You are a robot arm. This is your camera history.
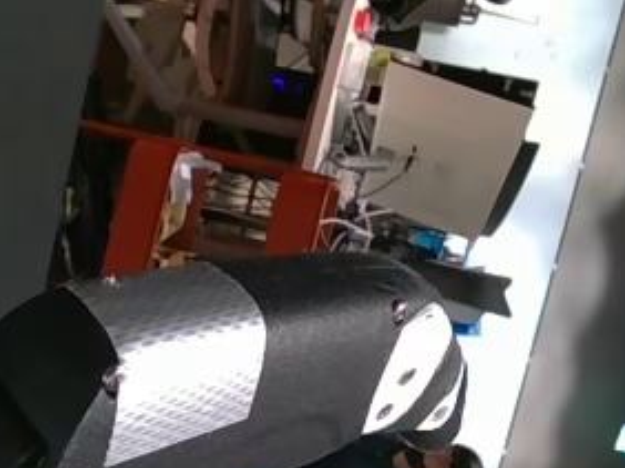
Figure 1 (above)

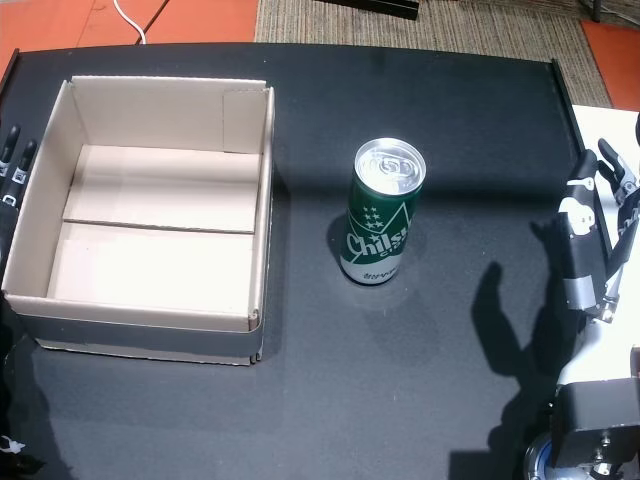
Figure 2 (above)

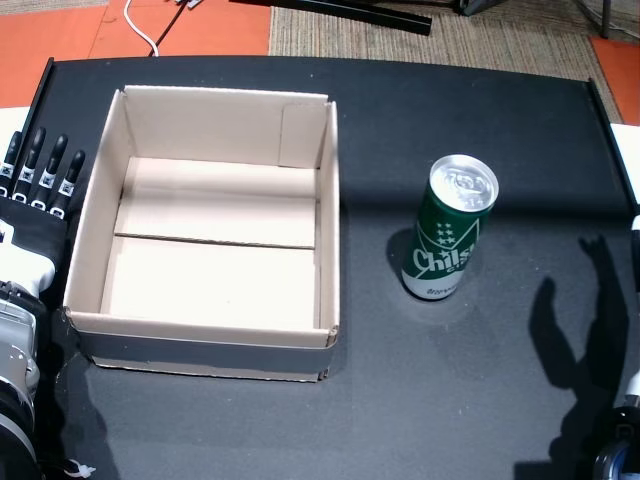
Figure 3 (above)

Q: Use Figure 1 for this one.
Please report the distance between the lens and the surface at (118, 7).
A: 2.22m
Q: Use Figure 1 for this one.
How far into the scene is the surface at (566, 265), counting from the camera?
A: 5.23m
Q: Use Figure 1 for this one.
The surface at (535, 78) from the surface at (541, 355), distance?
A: 1.62m
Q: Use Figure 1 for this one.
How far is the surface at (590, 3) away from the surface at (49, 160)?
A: 5.29m
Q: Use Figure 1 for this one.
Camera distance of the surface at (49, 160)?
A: 0.47m
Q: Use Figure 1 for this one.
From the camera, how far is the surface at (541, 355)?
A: 5.21m
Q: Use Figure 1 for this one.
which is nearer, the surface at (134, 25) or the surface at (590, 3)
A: The surface at (134, 25)
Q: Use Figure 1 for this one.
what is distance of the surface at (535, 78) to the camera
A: 5.38m
